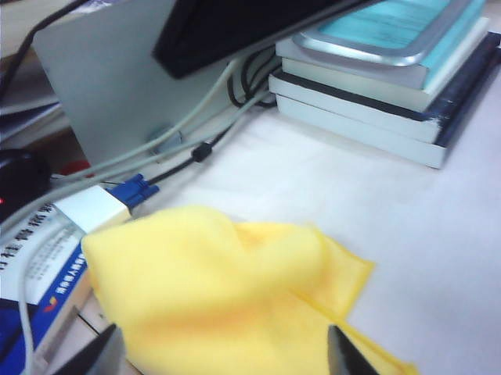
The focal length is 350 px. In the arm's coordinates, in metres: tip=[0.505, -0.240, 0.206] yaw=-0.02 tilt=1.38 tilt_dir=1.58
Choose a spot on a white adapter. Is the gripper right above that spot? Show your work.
White adapter: pixel (90, 210)
Where the gripper would land: below the image
Error right in the image ≈ -0.150 m
Error up in the image ≈ 0.173 m
Image right, in the arm's axes = (cos(yaw), sin(yaw)) = (cos(-0.02), sin(-0.02)) = (1.000, -0.020)
Image up, in the arm's axes = (-sin(yaw), cos(yaw)) = (0.020, 1.000)
Move = error right × image right + error up × image up = -0.150 × (1.000, -0.020) + 0.173 × (0.020, 1.000) = (-0.147, 0.176) m
New position = tip + move = (0.505, -0.240) + (-0.147, 0.176) = (0.358, -0.064) m
Distance to move = √((-0.147)² + 0.176²) = 0.229 m
Lined up (within 0.02 m)? 0.229 ≥ 0.02, so no
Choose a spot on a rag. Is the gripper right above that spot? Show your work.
Rag: pixel (226, 298)
Where the gripper would land: below the image
Error right in the image ≈ -0.027 m
Error up in the image ≈ 0.085 m
Image right, in the arm's axes = (cos(yaw), sin(yaw)) = (cos(-0.02), sin(-0.02)) = (1.000, -0.020)
Image up, in the arm's axes = (-sin(yaw), cos(yaw)) = (0.020, 1.000)
Move = error right × image right + error up × image up = -0.027 × (1.000, -0.020) + 0.085 × (0.020, 1.000) = (-0.025, 0.086) m
New position = tip + move = (0.505, -0.240) + (-0.025, 0.086) = (0.480, -0.154) m
Distance to move = √((-0.025)² + 0.086²) = 0.090 m
Lined up (within 0.02 m)? 0.090 ≥ 0.02, so no
